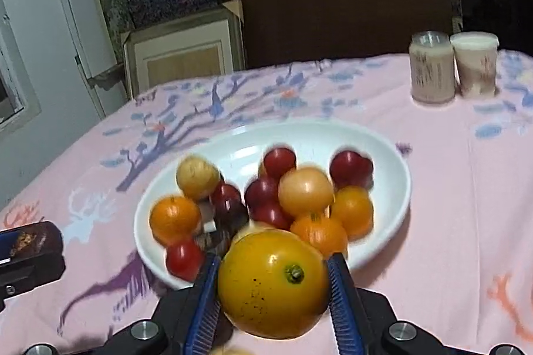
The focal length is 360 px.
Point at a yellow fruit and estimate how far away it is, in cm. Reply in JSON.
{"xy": [271, 276], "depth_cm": 9.9}
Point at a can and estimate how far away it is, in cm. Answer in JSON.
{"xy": [431, 48], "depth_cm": 43.0}
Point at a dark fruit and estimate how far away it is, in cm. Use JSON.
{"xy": [280, 159], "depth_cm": 31.8}
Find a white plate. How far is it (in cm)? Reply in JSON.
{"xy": [235, 151], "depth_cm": 42.9}
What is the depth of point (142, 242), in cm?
29.3
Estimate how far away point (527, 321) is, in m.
0.181
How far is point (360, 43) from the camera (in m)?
1.304
